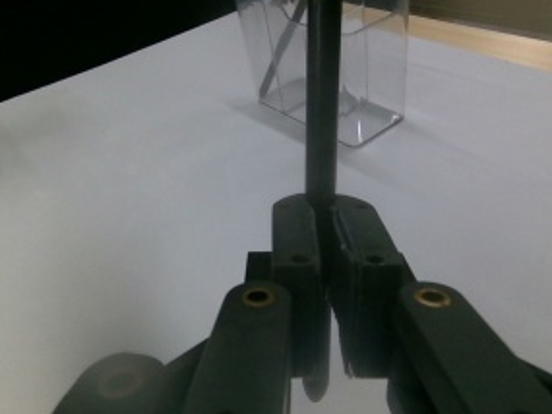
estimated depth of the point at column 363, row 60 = 26.5 cm
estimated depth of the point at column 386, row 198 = 26.2 cm
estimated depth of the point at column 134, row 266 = 25.7 cm
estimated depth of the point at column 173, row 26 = 78.7 cm
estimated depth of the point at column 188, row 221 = 27.8 cm
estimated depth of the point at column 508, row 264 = 21.0 cm
